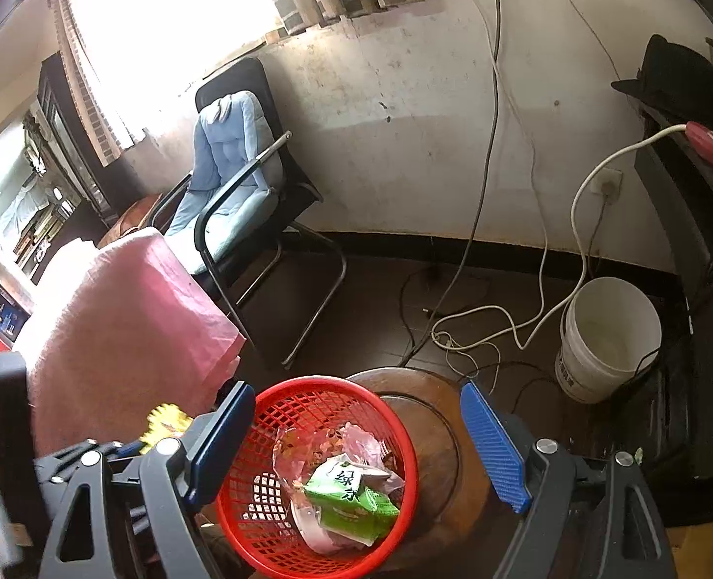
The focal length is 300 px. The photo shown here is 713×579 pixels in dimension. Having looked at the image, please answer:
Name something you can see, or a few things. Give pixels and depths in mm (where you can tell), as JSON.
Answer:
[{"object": "white bucket", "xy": [608, 339], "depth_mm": 592}, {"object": "basket", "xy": [270, 412], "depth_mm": 304}, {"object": "green packet", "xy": [353, 505], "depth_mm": 207}, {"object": "round brown stool", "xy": [431, 442], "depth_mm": 366}, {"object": "yellow net", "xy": [164, 420]}, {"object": "blue cushion", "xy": [233, 167]}]

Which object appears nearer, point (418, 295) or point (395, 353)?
point (395, 353)

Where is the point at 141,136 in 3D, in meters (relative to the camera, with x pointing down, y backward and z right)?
(-0.760, -1.051, -1.044)

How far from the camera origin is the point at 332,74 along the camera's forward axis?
681mm

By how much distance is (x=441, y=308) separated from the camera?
980 millimetres

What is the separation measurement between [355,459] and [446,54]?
802mm

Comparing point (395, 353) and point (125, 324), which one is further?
point (395, 353)

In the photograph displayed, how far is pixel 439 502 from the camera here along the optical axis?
0.310 m

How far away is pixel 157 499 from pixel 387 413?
0.212 metres

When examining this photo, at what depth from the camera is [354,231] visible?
3.886ft

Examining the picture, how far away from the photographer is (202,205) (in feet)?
3.372

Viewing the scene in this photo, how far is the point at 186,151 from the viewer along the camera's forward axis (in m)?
1.151

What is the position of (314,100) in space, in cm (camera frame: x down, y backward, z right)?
(-56.7, -77.1, -12.6)

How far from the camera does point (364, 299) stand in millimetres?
1115

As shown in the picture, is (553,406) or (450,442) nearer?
(450,442)

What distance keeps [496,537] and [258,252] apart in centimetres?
100.2

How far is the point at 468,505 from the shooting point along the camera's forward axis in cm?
29.7

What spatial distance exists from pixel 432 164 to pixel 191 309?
0.746 meters
